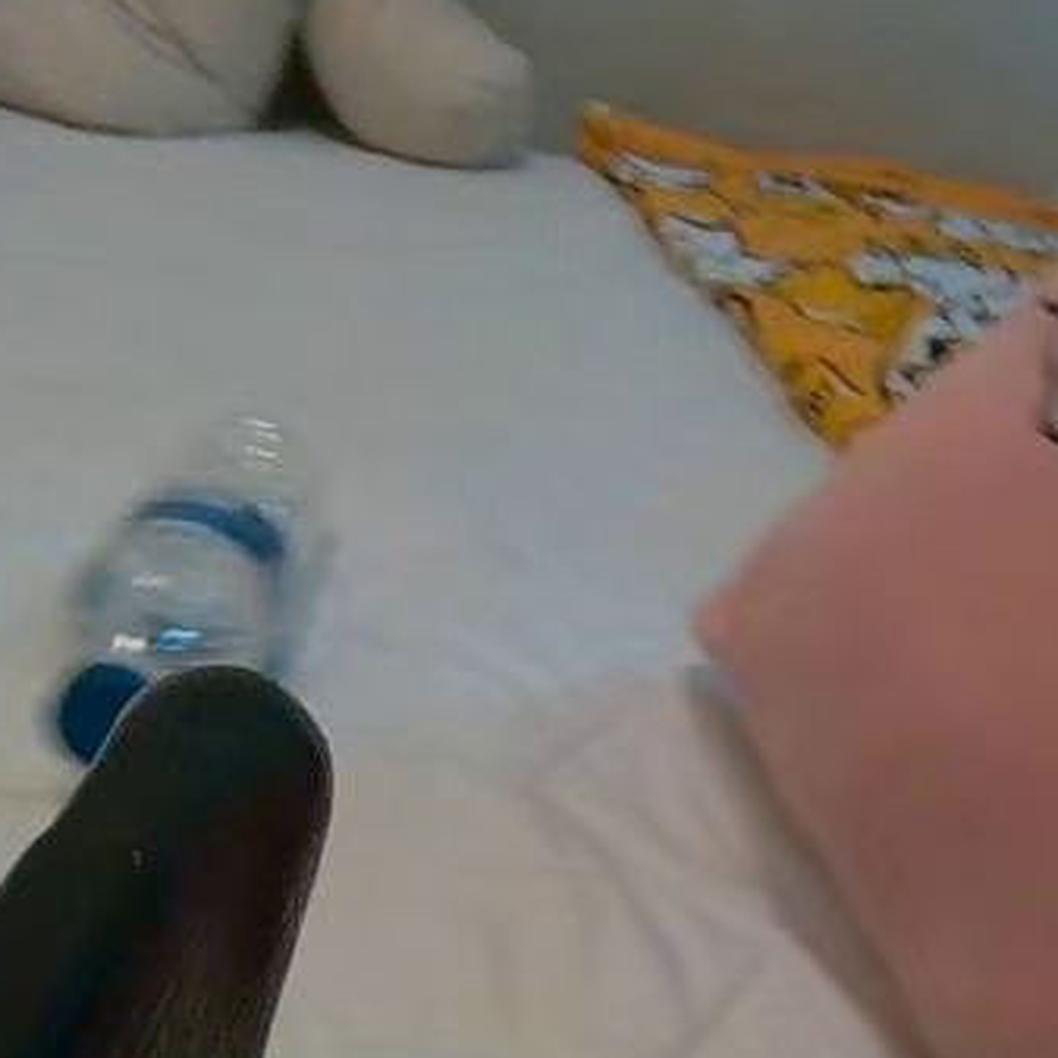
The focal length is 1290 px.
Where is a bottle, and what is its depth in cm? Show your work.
Position in the image: (208, 569)
Edge pixels: (113, 532), (273, 673)
Size in pixels = √((273 - 113)² + (673 - 532)²) = 213 px
Real size ≈ 6.7 cm
Depth = focal length × real size / size in pixels = 1290 × 6.7 / 213 = 40.6 cm
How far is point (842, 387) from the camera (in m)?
0.78
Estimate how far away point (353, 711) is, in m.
0.43
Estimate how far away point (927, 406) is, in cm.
35.1
